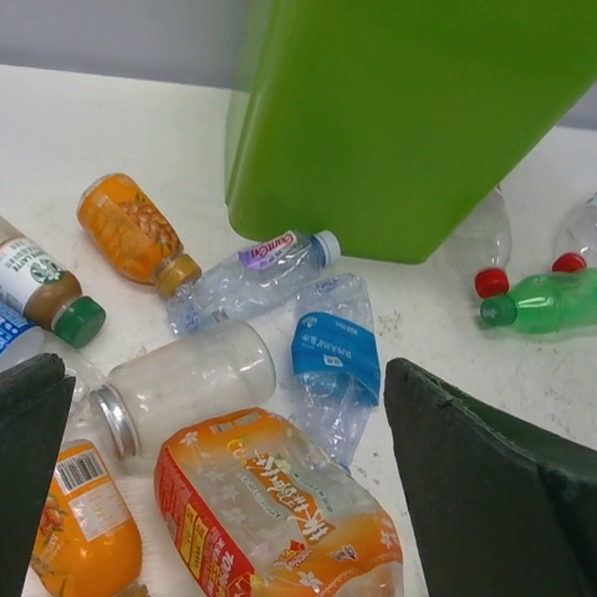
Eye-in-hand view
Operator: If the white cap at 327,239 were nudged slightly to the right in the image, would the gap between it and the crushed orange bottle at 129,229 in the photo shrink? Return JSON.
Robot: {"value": "no"}
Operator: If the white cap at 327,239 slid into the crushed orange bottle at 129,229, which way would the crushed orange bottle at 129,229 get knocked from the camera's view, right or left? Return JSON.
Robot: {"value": "left"}
